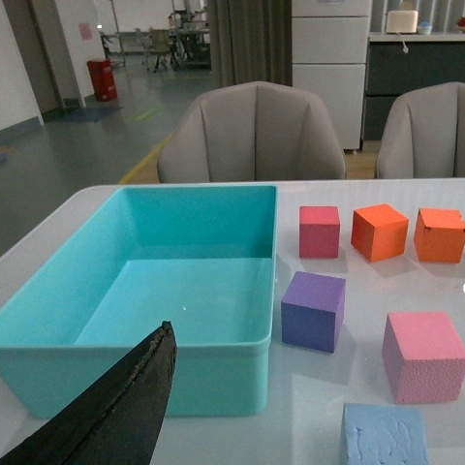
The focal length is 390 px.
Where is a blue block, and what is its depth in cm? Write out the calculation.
Pixel: (386, 435)
Edges: (343, 434), (424, 434)
Apparent size = 424 - 343 = 81 px
Actual size ~ 5.8 cm
Depth = focal length * actual size / apparent size = 390 * 5.8 / 81 = 27.9 cm
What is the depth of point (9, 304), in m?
0.342
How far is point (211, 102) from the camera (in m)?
1.029
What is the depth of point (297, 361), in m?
0.416
